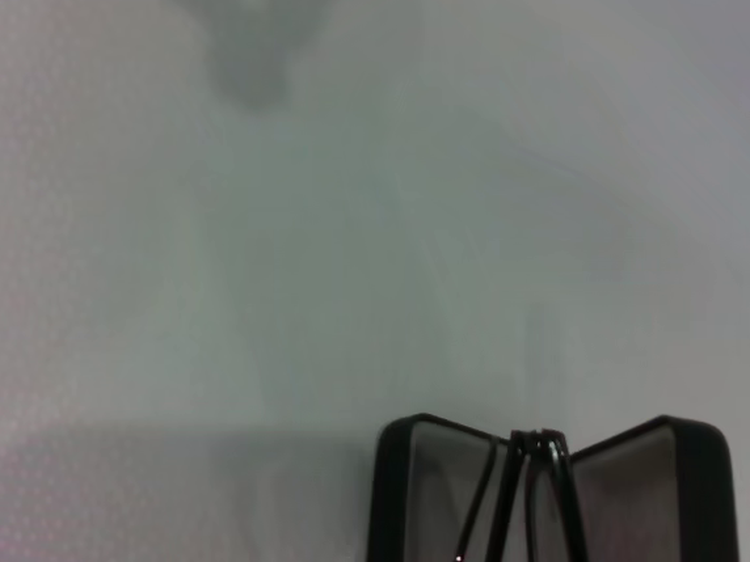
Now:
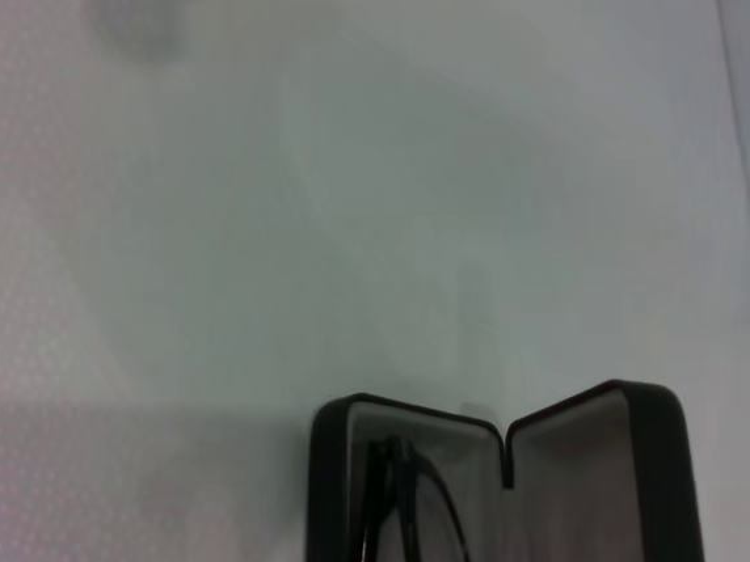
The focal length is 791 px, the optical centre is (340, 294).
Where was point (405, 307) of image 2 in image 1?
[471, 339]
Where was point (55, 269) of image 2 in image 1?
[161, 291]
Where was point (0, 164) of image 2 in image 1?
[121, 200]
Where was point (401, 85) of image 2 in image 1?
[477, 133]
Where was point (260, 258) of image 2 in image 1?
[337, 288]
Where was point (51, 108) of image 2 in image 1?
[165, 153]
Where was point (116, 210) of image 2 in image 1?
[214, 242]
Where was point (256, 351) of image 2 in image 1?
[330, 372]
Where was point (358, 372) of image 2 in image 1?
[423, 397]
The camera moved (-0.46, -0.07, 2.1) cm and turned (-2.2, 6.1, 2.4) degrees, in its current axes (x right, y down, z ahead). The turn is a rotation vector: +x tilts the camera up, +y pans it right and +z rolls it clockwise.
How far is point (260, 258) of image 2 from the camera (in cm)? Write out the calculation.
Same point in image 1: (337, 288)
Lens distortion: small
Without the rotation = (337, 288) rotated by (2.2, -6.1, -2.4) degrees = (252, 259)
Shift in x = 252 - 260 = -8 px, too small to triangulate
Depth by eye ≈ 21.1 cm
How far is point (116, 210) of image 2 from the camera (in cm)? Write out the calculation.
Same point in image 1: (214, 242)
Lens distortion: small
Without the rotation = (214, 242) rotated by (2.2, -6.1, -2.4) degrees = (122, 217)
Shift in y = 217 - 210 = 7 px, too small to triangulate
Depth by eye ≈ 18.6 cm
